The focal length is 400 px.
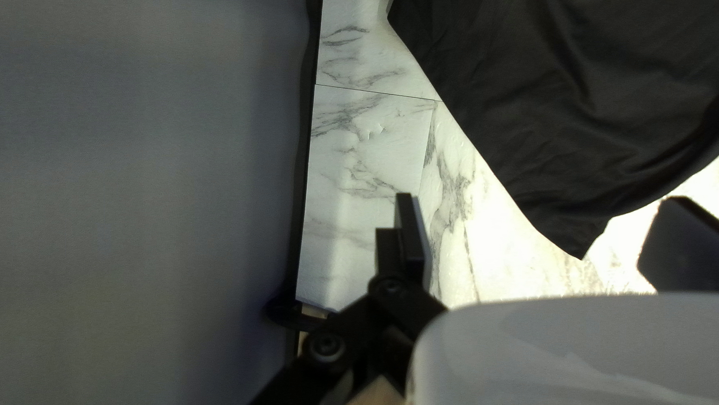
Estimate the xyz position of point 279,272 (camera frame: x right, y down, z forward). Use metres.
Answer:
(-0.120, 0.085, 0.599)

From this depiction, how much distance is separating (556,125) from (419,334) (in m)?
0.404

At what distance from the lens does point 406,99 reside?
18.95 inches

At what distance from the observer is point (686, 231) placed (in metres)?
0.129

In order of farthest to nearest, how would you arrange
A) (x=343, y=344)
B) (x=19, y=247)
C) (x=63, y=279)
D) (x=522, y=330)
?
(x=63, y=279), (x=19, y=247), (x=343, y=344), (x=522, y=330)

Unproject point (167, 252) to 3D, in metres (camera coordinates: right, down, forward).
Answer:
(-0.190, 0.038, 0.401)

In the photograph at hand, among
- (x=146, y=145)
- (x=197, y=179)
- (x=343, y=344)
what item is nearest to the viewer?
(x=343, y=344)

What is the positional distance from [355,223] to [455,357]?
471 mm

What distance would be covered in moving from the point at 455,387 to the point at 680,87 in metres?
0.444

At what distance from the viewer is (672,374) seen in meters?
0.067

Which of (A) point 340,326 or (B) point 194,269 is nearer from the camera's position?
(A) point 340,326

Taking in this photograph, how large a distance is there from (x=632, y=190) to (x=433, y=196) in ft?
0.667

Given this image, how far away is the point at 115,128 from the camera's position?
1.067 feet

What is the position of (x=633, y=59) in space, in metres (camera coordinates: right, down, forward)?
(0.257, -0.147, 0.390)

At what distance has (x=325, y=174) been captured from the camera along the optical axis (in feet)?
1.781

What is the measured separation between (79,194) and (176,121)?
105 millimetres

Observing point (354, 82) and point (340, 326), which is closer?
point (340, 326)

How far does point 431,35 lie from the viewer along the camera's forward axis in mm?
452

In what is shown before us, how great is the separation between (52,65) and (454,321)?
32.3 centimetres

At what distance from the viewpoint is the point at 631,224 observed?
423 mm

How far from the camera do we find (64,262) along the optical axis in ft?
1.022

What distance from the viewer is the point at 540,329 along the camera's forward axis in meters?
0.076

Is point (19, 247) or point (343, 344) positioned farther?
point (19, 247)
